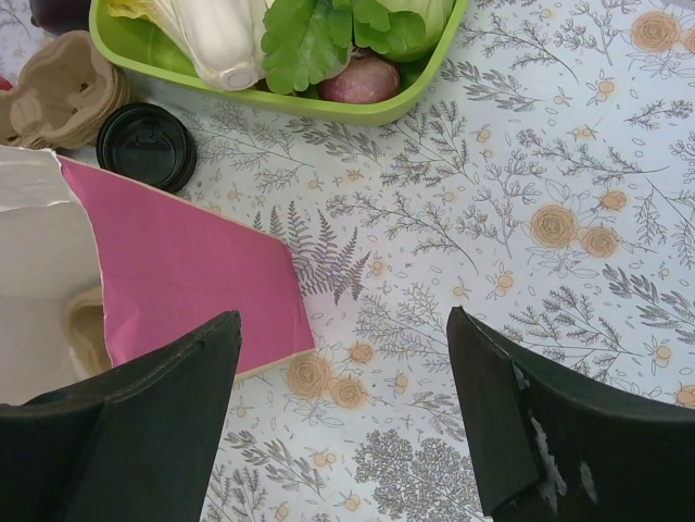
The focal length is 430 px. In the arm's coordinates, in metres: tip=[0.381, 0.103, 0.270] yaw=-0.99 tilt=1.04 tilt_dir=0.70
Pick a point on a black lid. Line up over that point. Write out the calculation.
Black lid: pixel (146, 146)
Spot straight below the gripper: (399, 329)
Gap right in the image ≈ -0.258 m
Gap up in the image ≈ 0.188 m
Image right, in the arm's axes = (cos(yaw), sin(yaw)) = (cos(-0.99), sin(-0.99)) = (0.549, -0.836)
Image up, in the arm's axes = (-sin(yaw), cos(yaw)) = (0.836, 0.549)
Move = gap right × image right + gap up × image up = -0.258 × (0.549, -0.836) + 0.188 × (0.836, 0.549) = (0.016, 0.319) m
Goal = tip + move = (0.381, 0.103) + (0.016, 0.319) = (0.397, 0.422) m
Length of the move = √(0.016² + 0.319²) = 0.319 m
Lined up before moving (within 0.02 m)? 0.319 ≥ 0.02, so no
